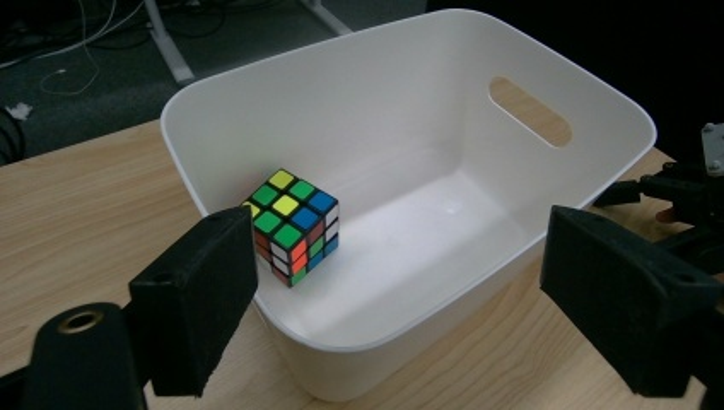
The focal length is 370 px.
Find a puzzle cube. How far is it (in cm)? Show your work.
Position in the image: (294, 209)
Endpoints: (258, 189), (325, 256)
Apparent size = √((325 - 258)² + (256 - 189)²) = 95 px
True size ≈ 7.6 cm
Distance = focal length · true size / apparent size = 370 · 7.6 / 95 = 29.6 cm
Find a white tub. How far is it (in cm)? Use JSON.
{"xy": [367, 111], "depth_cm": 31.8}
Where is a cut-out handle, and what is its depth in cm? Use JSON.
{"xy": [514, 99], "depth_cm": 47.3}
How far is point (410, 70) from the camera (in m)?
0.314
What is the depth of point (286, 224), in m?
0.260
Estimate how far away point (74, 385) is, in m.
0.048
